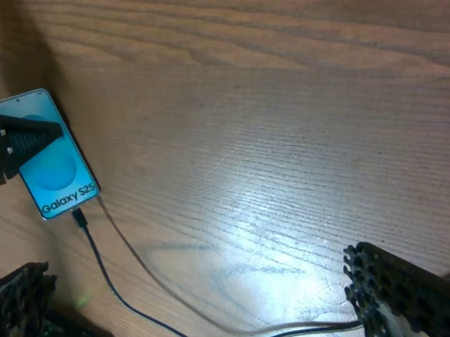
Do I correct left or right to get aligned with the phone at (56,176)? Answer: Left.
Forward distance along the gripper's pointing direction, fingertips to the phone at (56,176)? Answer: 24.4 cm.
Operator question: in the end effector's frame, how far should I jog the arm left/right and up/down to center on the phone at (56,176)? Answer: 15.3 cm left; 8.6 cm down.
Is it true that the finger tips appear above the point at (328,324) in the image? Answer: Yes.
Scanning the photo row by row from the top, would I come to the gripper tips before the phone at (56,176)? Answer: No.
